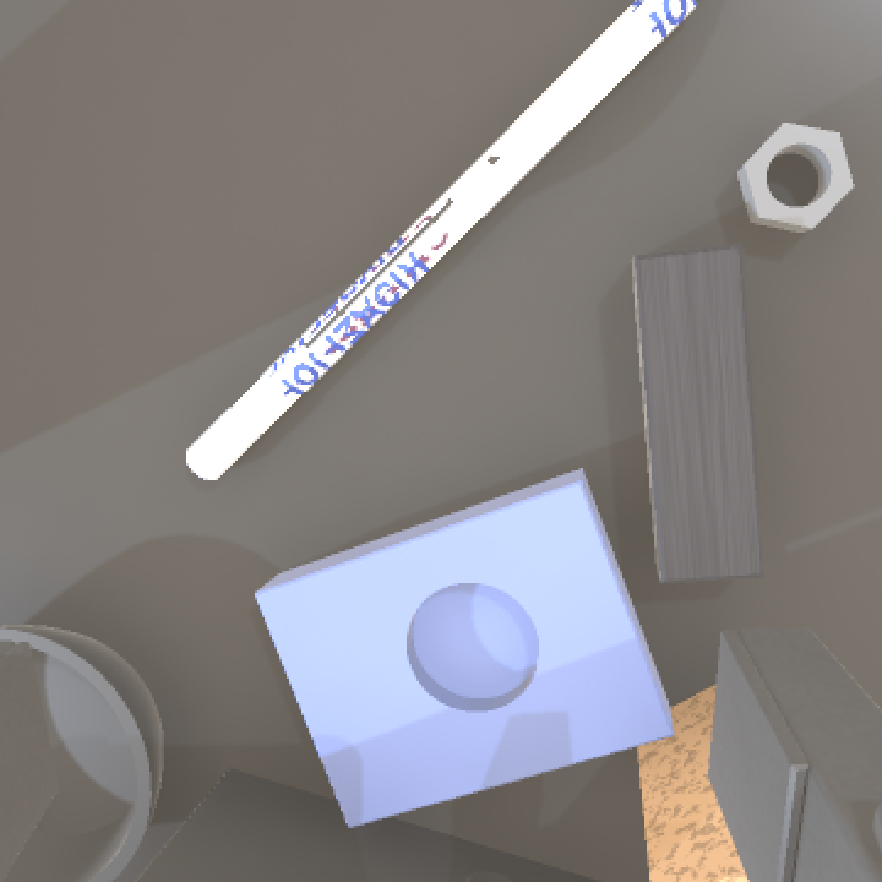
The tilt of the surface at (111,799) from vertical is 90 degrees.
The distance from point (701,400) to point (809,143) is 0.047 meters.
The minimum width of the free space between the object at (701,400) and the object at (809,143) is 0.006 meters.
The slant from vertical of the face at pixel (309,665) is 90 degrees.
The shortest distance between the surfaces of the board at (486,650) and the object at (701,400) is 0.007 meters.
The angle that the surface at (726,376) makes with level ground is 0 degrees.
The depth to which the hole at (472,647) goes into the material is 0.006 meters.
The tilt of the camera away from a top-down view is 12 degrees.
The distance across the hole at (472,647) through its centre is 0.025 meters.
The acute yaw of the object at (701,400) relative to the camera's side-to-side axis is 84 degrees.
